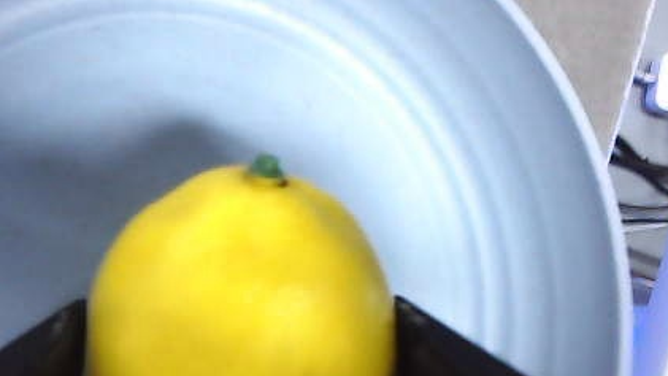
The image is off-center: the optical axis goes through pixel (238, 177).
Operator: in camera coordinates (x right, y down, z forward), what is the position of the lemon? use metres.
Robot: (0.001, 0.025, 0.107)
